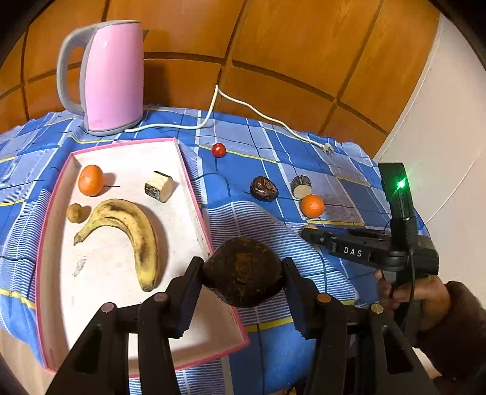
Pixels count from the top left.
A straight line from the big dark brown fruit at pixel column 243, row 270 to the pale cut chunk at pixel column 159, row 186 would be 6.0 inches long.
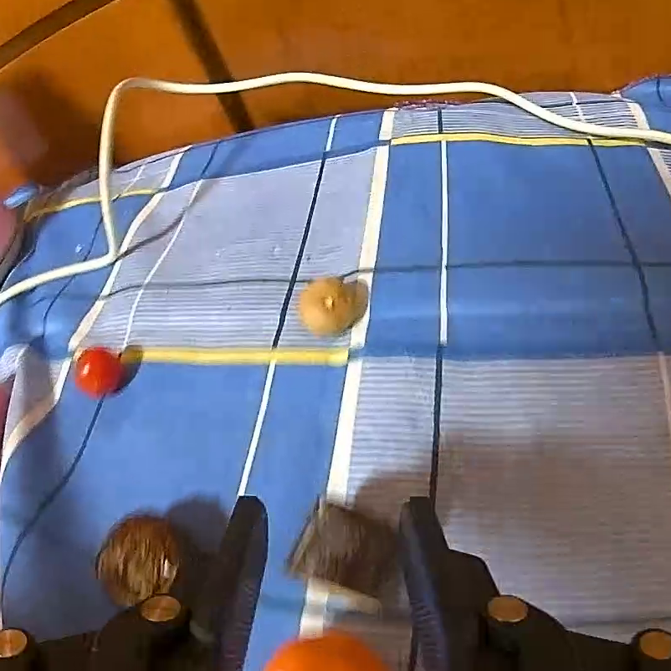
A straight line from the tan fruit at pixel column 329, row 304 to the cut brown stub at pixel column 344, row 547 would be 4.4 inches long.
